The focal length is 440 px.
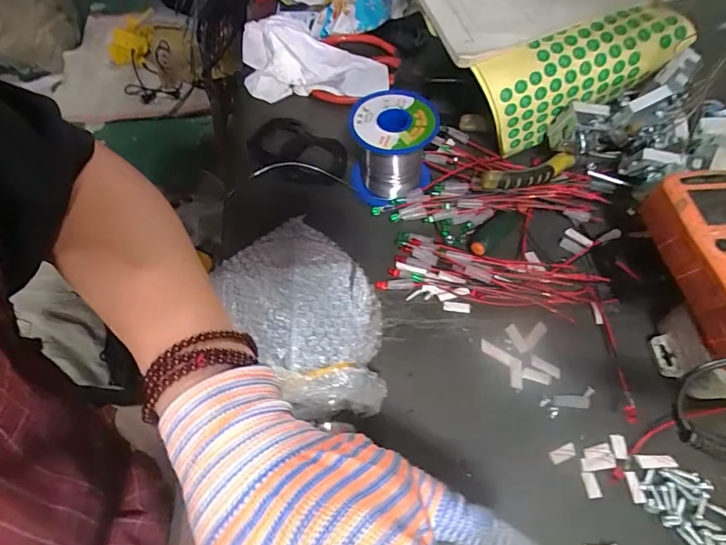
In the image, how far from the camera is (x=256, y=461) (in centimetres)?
15.8

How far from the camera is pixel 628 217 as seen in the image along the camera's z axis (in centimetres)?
34.1

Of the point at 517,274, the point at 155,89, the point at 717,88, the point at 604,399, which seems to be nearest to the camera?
the point at 604,399

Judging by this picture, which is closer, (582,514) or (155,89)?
(582,514)

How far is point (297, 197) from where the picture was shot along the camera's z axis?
0.376 meters

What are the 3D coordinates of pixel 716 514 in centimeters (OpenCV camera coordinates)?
(19.2, 13.1, 23.8)

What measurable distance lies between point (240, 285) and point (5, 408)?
0.457 ft

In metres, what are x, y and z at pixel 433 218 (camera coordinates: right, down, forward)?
(0.056, -0.043, 0.346)

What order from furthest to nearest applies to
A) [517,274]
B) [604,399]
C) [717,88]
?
1. [717,88]
2. [517,274]
3. [604,399]

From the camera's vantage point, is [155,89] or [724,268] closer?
[724,268]

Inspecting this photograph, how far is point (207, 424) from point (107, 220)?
0.439 ft

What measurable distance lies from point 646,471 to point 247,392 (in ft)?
0.757

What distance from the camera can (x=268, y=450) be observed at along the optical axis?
0.162m

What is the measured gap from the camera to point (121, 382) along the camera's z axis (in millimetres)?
380

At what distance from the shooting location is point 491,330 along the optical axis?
29.6 cm

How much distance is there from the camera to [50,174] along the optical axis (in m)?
0.239

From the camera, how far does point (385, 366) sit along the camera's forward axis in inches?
11.28

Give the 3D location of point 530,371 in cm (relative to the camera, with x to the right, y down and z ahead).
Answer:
(10.8, 6.4, 28.2)

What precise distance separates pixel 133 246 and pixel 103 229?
2.0cm

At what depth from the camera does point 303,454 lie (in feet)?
0.523

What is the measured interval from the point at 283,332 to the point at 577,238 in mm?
234

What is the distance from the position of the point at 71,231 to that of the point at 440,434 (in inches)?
9.43

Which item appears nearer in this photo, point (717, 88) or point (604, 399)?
point (604, 399)
